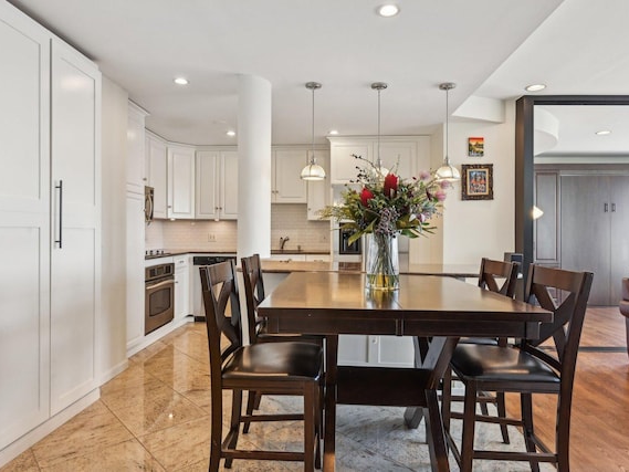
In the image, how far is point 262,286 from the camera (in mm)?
2496

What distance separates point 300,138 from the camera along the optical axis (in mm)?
5265

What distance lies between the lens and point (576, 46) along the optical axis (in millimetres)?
2961

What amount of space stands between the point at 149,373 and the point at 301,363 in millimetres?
2148

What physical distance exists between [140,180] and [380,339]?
2693mm

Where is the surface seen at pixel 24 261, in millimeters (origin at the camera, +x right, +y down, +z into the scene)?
(-1502, 132, 2127)

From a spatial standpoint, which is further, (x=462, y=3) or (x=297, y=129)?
(x=297, y=129)

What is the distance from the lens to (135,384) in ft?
10.2

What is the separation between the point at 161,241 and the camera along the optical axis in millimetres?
5825

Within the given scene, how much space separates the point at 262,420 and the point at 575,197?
6.53m

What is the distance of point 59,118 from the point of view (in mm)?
2381

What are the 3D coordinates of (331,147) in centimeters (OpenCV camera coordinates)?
(21, -112, 519)

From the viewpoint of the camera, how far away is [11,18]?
2.03m

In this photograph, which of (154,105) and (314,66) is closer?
(314,66)

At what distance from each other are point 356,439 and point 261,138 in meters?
2.23

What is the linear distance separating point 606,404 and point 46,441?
3444 millimetres

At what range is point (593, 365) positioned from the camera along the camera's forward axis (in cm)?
356

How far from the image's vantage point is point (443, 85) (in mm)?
3339

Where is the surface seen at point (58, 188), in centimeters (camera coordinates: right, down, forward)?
(-147, -27, 236)

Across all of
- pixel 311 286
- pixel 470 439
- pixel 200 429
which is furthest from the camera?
pixel 200 429

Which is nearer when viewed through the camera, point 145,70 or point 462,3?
point 462,3

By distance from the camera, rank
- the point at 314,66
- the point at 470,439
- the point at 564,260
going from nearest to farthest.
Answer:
the point at 470,439 → the point at 314,66 → the point at 564,260

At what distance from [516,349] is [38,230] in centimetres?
255
